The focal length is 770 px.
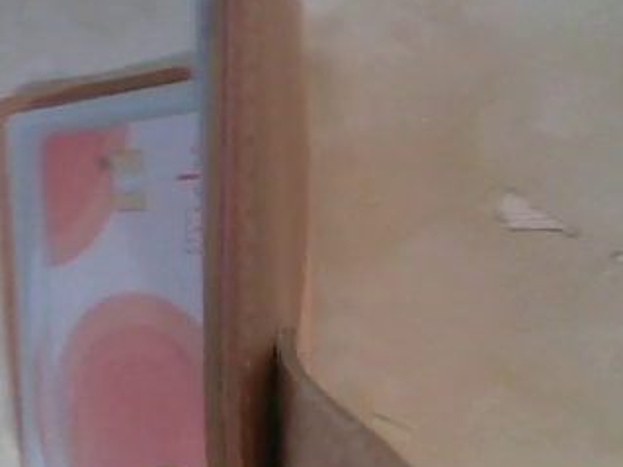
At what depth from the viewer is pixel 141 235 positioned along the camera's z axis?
15.8cm

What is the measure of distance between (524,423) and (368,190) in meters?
0.04

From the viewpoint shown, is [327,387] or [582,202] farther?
[327,387]

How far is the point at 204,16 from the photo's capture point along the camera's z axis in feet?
0.47

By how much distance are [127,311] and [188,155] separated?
0.04 metres

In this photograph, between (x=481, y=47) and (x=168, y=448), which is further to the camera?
(x=168, y=448)

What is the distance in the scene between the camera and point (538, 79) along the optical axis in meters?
0.12

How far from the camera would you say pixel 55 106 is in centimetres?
17.2

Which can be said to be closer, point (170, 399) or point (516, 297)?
point (516, 297)

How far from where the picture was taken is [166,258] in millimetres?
153

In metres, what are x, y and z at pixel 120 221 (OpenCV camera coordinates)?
(-0.041, -0.002, 0.161)

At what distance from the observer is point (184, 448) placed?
6.04 inches

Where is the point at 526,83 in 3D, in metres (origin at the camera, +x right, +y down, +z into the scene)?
(0.031, -0.022, 0.116)

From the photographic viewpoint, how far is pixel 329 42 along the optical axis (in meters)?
0.13

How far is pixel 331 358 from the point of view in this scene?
0.14 m

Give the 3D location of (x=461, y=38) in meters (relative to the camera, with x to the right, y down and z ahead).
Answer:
(0.023, -0.030, 0.121)

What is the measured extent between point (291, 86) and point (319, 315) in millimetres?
41

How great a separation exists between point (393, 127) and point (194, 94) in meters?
0.04

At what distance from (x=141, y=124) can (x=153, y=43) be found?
1.7cm

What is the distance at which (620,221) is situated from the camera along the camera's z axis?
0.11m

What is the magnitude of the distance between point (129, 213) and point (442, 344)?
0.232 ft
